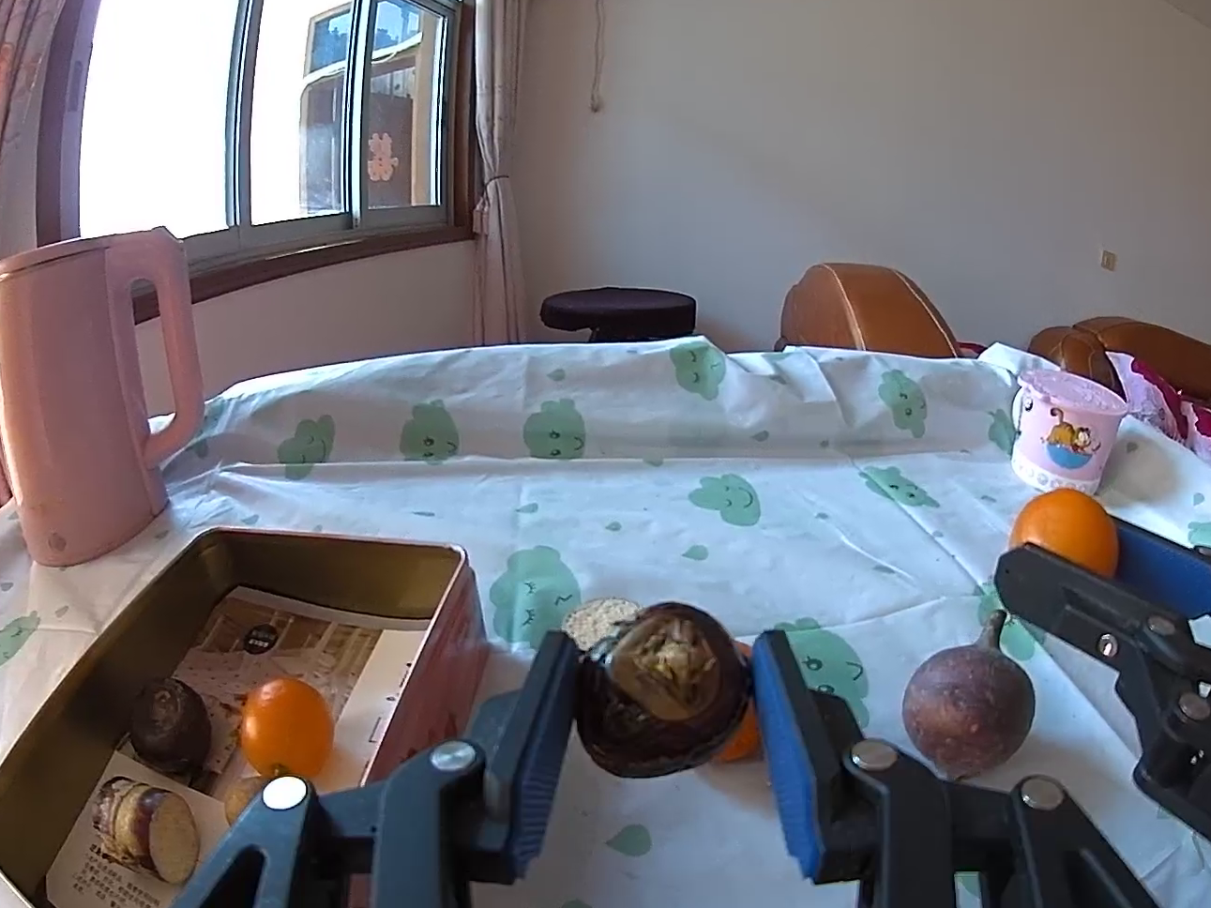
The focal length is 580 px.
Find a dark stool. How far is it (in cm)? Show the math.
Position in the image: (620, 311)
Edge pixels: (539, 314), (696, 314)
Size in the image = 696 - 539 = 157 px
Physical size ~ 58.3 cm
Distance from the camera = focal length * physical size / size in the image = 580 * 58.3 / 157 = 215.4 cm
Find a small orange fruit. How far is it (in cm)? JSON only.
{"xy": [287, 729], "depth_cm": 14.7}
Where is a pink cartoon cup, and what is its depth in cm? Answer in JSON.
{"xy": [1066, 433], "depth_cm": 36.7}
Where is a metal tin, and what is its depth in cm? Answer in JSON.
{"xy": [212, 574], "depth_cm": 21.7}
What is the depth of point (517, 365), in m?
0.420
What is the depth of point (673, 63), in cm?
195.4
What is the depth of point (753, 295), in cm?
240.4
